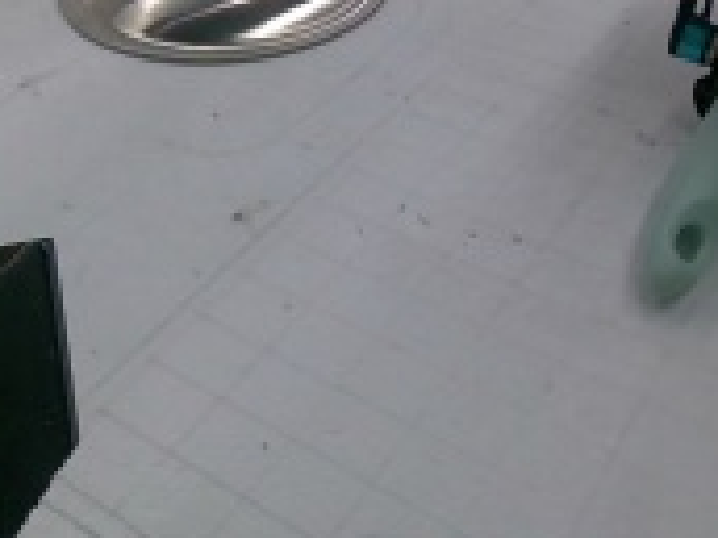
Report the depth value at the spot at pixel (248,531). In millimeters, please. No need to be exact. About 216 millimetres.
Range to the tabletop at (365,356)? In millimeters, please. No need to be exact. About 253 millimetres.
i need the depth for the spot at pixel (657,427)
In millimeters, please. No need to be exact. About 233 millimetres.
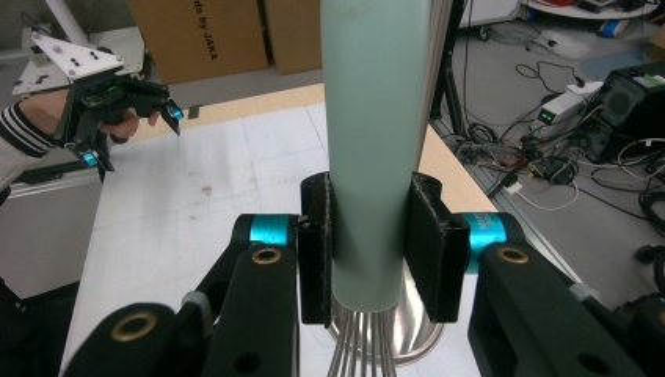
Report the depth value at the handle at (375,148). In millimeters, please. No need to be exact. About 79 millimetres.
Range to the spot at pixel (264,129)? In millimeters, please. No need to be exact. About 644 millimetres.
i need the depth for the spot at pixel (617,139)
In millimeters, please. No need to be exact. About 1317 millimetres.
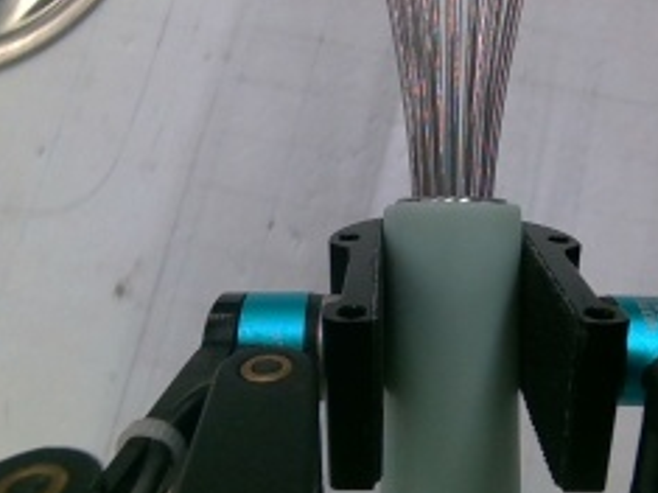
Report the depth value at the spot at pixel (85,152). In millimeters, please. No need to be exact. About 215 millimetres.
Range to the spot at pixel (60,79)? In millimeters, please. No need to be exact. About 222 millimetres.
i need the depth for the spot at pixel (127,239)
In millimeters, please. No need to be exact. About 207 millimetres.
